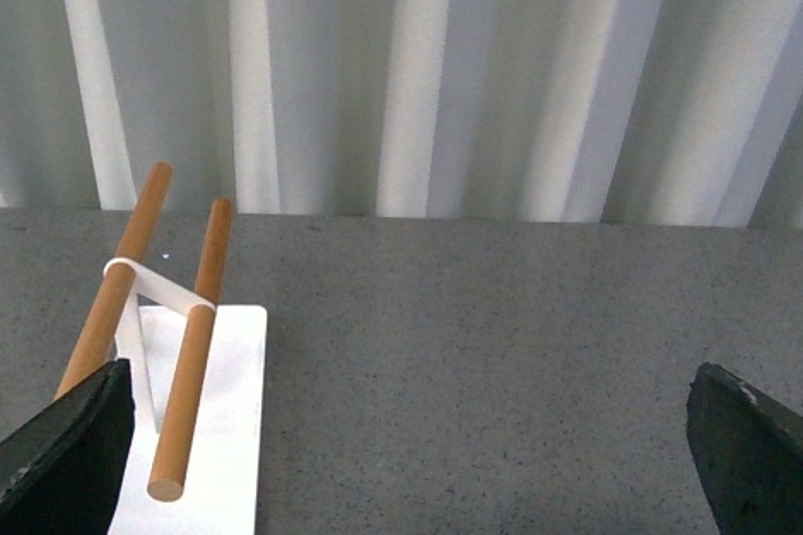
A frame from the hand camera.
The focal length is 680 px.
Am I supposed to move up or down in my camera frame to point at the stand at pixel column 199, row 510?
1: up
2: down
2
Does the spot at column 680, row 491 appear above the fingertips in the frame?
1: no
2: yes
1
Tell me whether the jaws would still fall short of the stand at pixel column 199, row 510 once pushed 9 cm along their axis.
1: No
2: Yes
2
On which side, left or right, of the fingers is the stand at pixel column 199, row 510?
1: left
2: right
1
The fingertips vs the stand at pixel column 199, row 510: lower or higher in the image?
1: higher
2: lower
1
